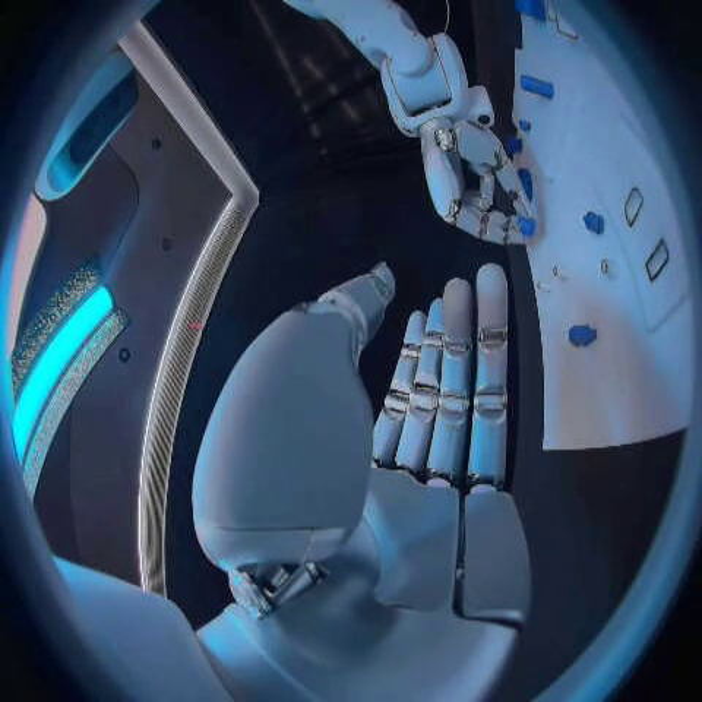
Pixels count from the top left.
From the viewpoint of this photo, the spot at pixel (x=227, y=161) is 132.2 centimeters away.
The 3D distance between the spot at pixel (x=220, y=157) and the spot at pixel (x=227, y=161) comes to 8.5 centimeters.
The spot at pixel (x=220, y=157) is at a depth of 124.9 centimeters.
